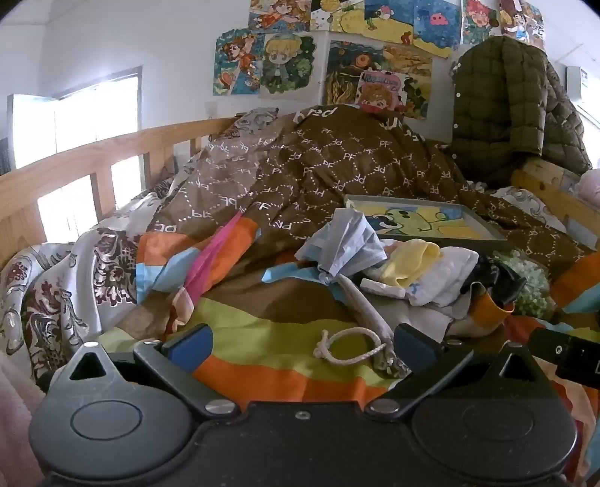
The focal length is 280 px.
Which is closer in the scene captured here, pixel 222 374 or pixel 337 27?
pixel 222 374

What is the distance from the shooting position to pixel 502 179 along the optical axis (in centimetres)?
82.5

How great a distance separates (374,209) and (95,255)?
2.092 feet

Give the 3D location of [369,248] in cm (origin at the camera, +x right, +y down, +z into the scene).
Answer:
(9.1, -1.6, 38.0)

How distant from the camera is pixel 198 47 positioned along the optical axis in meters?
1.090

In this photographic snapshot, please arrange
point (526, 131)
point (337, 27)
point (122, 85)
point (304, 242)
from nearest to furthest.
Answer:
point (304, 242) < point (526, 131) < point (337, 27) < point (122, 85)

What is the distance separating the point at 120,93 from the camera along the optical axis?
1189 mm

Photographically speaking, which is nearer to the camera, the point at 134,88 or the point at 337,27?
the point at 337,27

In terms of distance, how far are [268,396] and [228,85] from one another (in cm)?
146.0

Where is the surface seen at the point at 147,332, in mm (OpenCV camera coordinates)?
(-166, 77, 260)

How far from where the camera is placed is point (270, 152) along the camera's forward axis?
76.7cm

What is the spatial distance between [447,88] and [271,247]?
52.66 inches

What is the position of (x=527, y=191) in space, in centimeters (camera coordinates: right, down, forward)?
(70.4, -21.4, 65.9)

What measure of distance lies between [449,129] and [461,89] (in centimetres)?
34.0

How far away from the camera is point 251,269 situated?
0.374 m

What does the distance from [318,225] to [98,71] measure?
182.7 centimetres

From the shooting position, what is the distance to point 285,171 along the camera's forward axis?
718 mm

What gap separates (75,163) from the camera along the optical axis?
32.6cm

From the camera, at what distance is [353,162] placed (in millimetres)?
785

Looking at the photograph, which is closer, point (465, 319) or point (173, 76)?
point (465, 319)

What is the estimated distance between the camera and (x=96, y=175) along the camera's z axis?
395 mm

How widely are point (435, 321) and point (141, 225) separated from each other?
1.455 feet

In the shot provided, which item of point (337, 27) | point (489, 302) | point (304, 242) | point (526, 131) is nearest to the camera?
point (489, 302)
